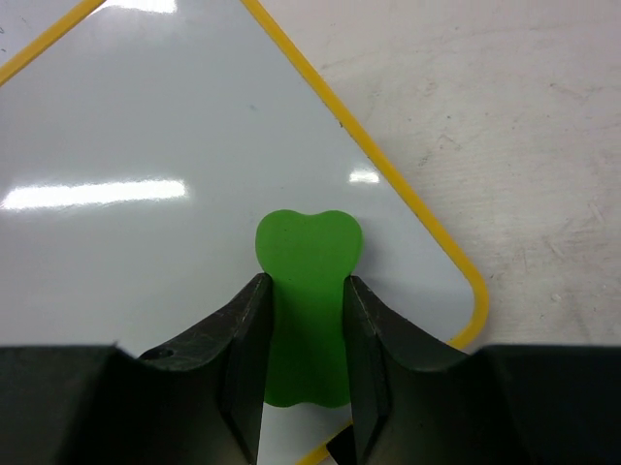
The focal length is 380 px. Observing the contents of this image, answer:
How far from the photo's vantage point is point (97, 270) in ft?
0.540

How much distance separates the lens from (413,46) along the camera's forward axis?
0.893 ft

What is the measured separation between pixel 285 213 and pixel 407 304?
60mm

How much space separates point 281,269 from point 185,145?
0.220ft

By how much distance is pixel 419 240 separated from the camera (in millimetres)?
151

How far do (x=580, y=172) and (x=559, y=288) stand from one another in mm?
61

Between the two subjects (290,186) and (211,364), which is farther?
(290,186)

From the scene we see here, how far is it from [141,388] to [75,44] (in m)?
0.174

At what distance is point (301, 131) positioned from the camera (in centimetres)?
15.4

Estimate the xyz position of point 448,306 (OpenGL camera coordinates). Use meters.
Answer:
(0.055, -0.030, -0.150)

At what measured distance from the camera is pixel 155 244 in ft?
0.531

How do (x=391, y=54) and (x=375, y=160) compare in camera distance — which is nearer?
(x=375, y=160)

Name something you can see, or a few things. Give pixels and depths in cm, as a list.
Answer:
- eraser [308, 292]: 14.3 cm

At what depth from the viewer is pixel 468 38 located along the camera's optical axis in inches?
10.01

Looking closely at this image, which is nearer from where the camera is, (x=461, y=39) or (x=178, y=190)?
(x=178, y=190)

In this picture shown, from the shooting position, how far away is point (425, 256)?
0.495ft

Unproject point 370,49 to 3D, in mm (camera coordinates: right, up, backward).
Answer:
(47, 139, -291)

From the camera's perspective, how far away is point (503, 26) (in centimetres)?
24.5
